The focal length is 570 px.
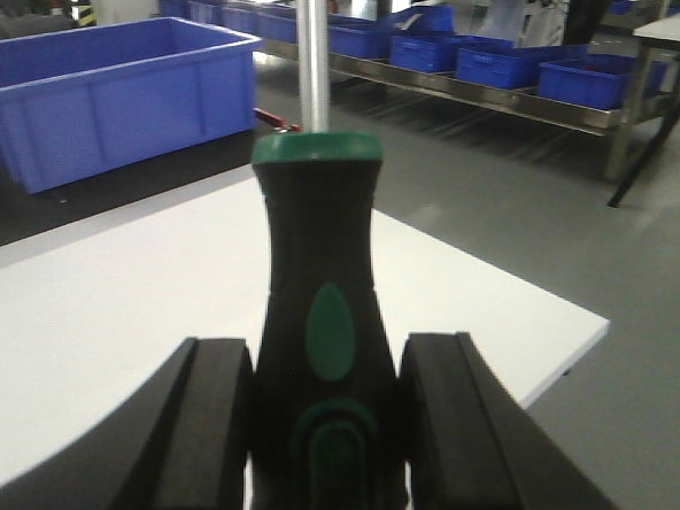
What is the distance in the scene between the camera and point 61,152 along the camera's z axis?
874 mm

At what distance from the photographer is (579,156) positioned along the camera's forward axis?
2878 mm

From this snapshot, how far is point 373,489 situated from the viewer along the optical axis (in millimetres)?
99

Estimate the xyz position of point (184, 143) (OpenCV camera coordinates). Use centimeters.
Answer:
(-28.1, -20.2, 101.4)

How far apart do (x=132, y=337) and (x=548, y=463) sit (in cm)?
64.2

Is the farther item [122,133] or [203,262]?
[122,133]

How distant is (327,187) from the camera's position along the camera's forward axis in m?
0.099

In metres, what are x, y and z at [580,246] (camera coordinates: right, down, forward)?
(0.903, -0.034, 2.167)

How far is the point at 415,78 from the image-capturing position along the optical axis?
298.2 centimetres

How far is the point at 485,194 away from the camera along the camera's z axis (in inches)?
100.14

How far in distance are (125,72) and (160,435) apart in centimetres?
91.0

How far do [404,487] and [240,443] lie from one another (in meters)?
0.031

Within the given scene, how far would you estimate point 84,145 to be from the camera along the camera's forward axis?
89.4cm

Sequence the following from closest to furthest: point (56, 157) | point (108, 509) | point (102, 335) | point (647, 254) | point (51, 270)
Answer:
point (108, 509), point (102, 335), point (51, 270), point (56, 157), point (647, 254)

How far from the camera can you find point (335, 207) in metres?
0.101

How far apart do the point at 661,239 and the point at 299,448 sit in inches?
95.74

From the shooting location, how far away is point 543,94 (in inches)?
99.99

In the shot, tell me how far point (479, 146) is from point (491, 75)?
1.375 ft

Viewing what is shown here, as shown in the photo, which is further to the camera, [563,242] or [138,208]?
[563,242]

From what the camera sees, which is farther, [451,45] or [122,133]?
[451,45]

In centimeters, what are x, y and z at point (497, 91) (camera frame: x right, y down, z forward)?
(74.4, -77.2, 267.5)

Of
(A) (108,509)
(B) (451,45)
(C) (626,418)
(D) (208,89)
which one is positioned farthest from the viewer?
(B) (451,45)

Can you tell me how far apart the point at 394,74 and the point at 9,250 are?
2.577 m
